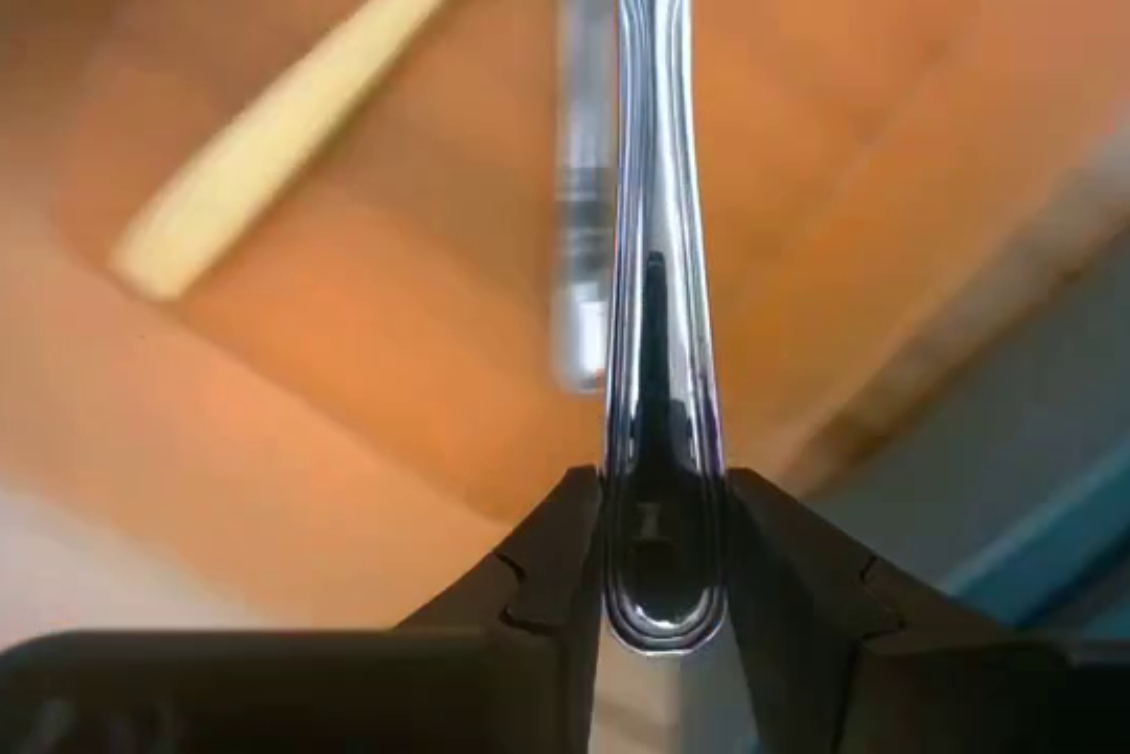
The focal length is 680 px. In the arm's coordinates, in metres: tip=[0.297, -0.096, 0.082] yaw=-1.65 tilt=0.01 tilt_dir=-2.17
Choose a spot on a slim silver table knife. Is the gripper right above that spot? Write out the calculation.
Slim silver table knife: at (651, 315)
Spot straight below the gripper: (672, 495)
Gap right in the picture ≈ -0.004 m
Gap up in the picture ≈ 0.028 m
Picture right, in the arm's axes = (cos(yaw), sin(yaw)) = (cos(-1.65), sin(-1.65)) = (-0.079, -0.997)
Picture up, in the arm's axes = (-sin(yaw), cos(yaw)) = (0.997, -0.079)
Move = gap right · picture right + gap up · picture up = -0.004 · (-0.079, -0.997) + 0.028 · (0.997, -0.079) = (0.028, 0.002) m
Goal = tip + move = (0.297, -0.096) + (0.028, 0.002) = (0.325, -0.094) m
Length of the move = √(0.028² + 0.002²) = 0.028 m
Lined up (within 0.02 m)? 0.028 ≥ 0.02, so no
